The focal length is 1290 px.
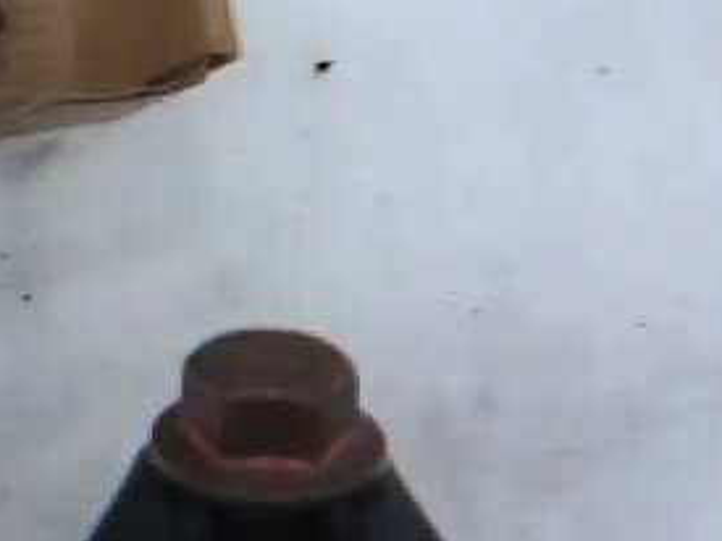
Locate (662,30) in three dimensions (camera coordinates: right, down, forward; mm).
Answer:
(87, -70, 384)

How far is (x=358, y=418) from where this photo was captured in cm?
11.3

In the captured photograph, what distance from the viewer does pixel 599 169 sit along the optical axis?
0.360 m

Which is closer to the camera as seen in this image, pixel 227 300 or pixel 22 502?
pixel 22 502

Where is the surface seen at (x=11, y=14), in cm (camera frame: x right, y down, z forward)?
(-7.3, -5.3, 26.2)

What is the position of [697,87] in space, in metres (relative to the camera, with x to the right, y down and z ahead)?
(0.098, -0.054, 0.388)

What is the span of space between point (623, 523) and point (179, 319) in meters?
0.132

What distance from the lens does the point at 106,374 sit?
0.268 m

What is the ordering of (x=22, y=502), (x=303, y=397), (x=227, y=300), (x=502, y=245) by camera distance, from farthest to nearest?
(x=502, y=245)
(x=227, y=300)
(x=22, y=502)
(x=303, y=397)

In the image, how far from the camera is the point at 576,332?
1.128ft

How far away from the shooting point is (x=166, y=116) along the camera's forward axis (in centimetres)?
28.7

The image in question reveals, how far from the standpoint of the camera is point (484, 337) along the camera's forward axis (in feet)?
1.072

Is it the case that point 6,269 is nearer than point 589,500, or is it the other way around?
point 6,269

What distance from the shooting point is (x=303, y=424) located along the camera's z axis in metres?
0.107

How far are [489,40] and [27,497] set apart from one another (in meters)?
0.172

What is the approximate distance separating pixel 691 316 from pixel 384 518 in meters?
0.282

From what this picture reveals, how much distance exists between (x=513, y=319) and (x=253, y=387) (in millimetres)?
230

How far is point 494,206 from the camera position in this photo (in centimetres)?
33.6

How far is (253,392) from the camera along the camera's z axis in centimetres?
10.7

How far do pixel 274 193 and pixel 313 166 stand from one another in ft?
0.044

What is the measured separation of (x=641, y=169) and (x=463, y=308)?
0.257 feet

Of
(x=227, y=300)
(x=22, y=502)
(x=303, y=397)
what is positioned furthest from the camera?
(x=227, y=300)

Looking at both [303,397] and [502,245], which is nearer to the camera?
[303,397]
